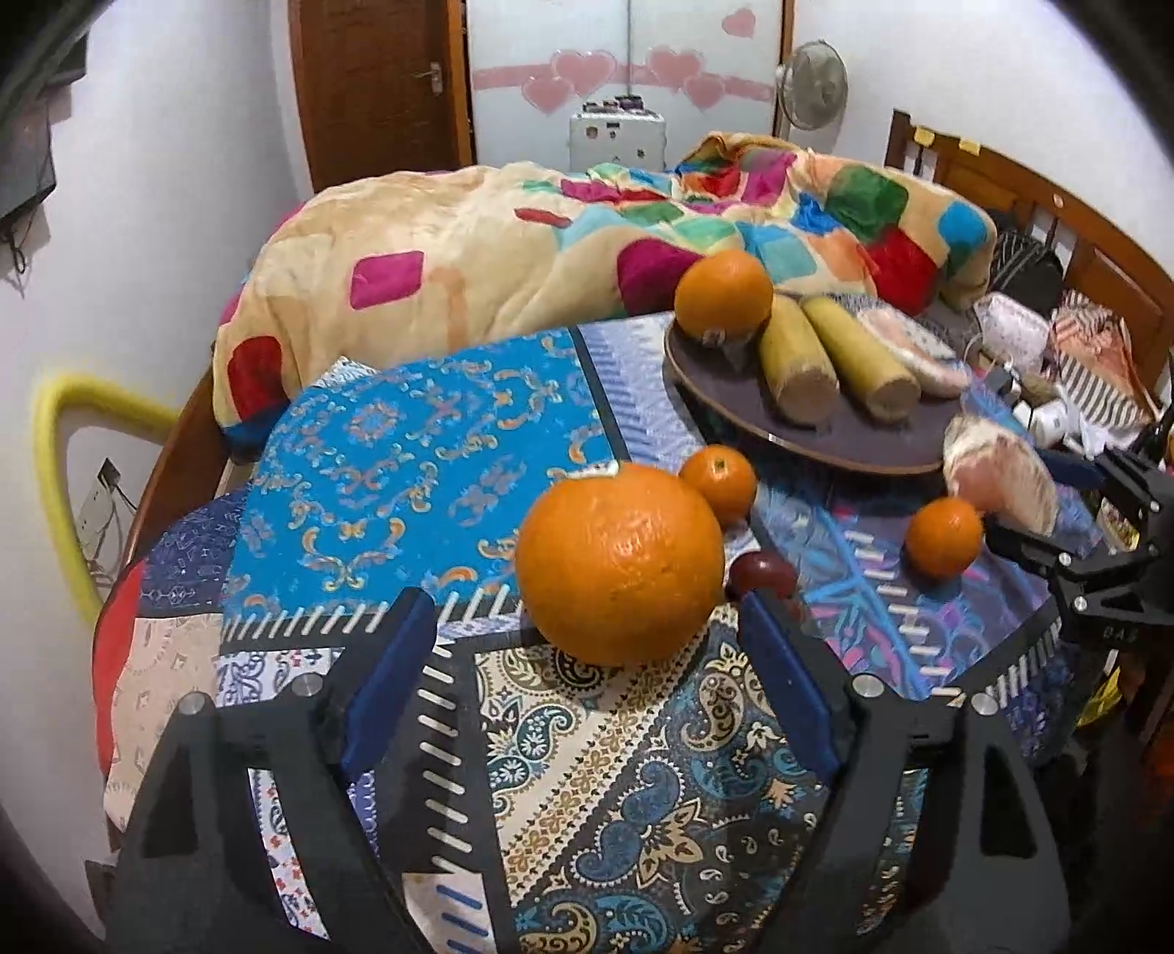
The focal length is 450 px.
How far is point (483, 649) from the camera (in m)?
0.149
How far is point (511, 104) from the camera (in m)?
1.414
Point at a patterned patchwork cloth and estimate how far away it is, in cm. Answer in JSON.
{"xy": [412, 456], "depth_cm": 22.1}
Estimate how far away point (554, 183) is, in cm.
77.9
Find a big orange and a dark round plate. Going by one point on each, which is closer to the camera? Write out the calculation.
Big orange: pixel (621, 561), depth ~ 11.6 cm
Dark round plate: pixel (851, 439), depth ~ 20.7 cm
Depths: 11.6 < 20.7
Answer: big orange
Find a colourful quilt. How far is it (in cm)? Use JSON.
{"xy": [513, 227], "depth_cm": 49.3}
